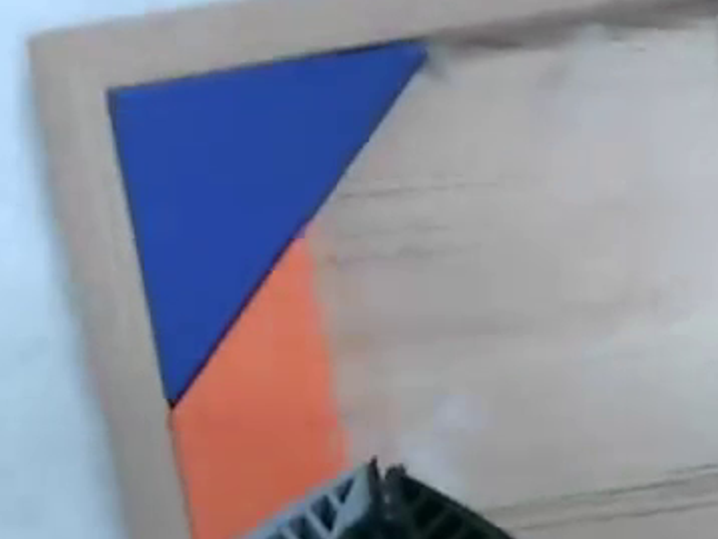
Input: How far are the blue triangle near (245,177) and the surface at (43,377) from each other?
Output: 4.4 centimeters
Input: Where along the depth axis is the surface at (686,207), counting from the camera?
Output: 13.3 centimeters
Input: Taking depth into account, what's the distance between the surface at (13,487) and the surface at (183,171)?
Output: 5.6 centimeters
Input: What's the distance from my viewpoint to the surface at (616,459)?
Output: 13.7 centimeters
